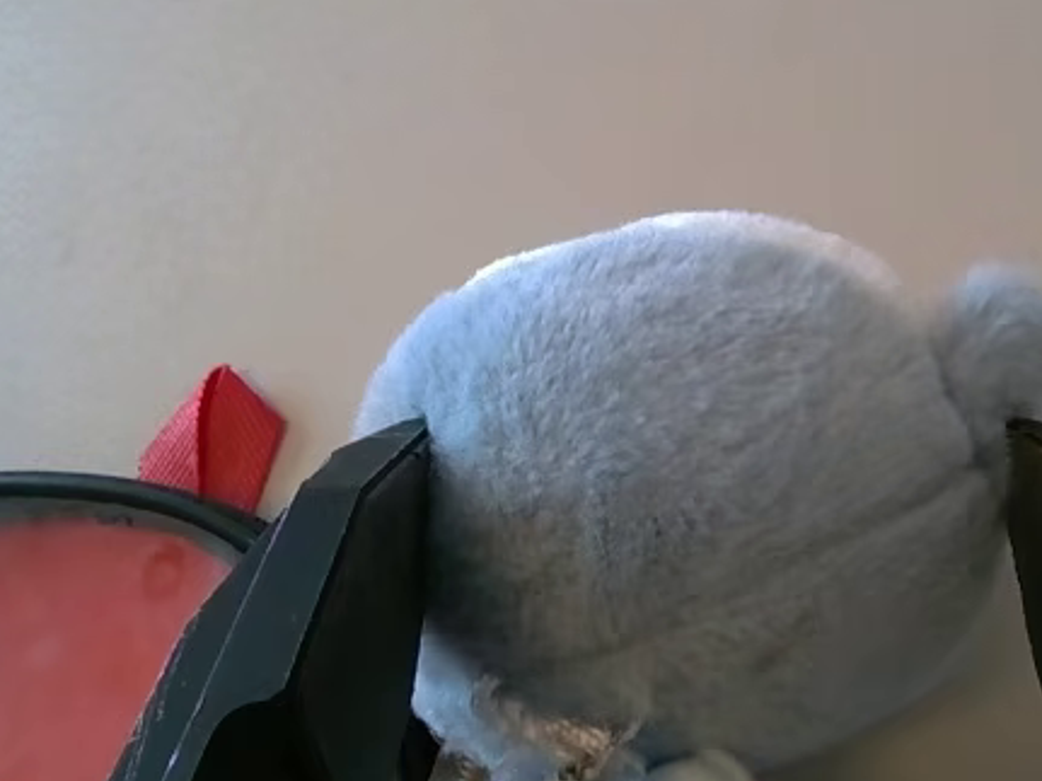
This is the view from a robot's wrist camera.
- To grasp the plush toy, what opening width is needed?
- approx. 7.5 cm
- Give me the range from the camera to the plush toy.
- approx. 11.6 cm
